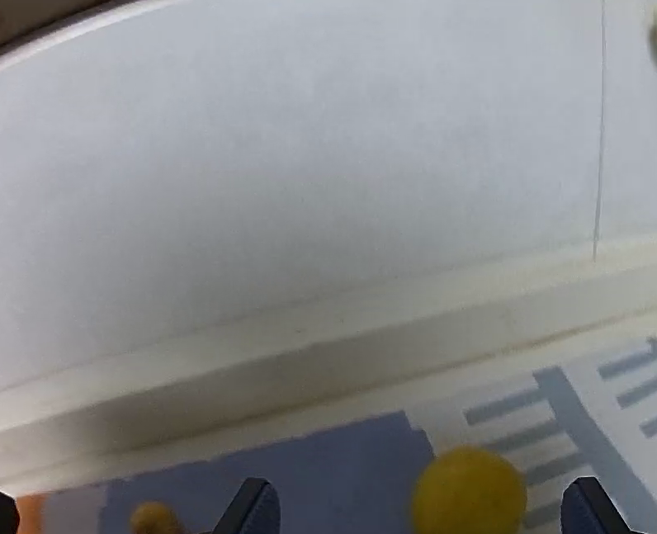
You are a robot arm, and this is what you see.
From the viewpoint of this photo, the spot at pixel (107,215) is 10.0 inches away.
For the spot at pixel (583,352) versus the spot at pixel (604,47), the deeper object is the spot at pixel (583,352).
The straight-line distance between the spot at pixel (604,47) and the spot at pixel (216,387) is 12.2 inches.
